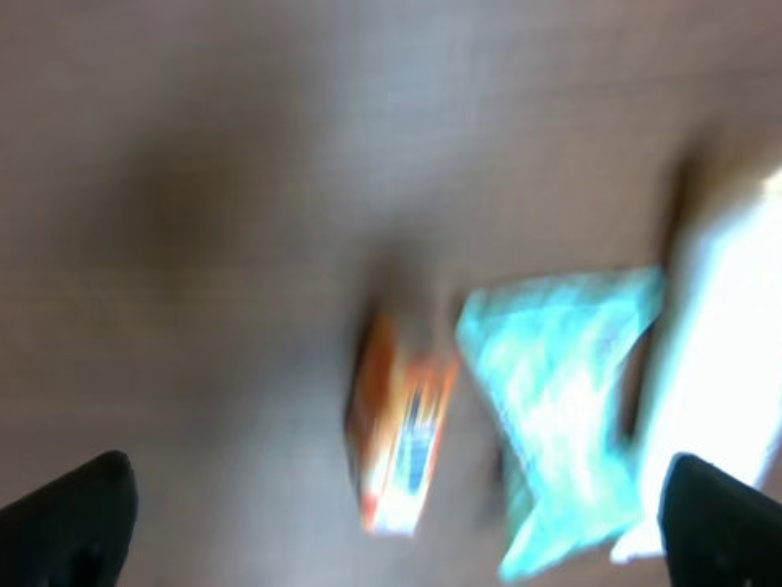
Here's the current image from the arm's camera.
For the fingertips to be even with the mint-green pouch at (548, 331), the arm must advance 0.111 m.
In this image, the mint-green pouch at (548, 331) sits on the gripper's right.
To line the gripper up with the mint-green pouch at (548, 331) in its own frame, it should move 0.063 m right and 0.033 m down.
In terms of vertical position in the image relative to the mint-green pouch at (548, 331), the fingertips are further down.
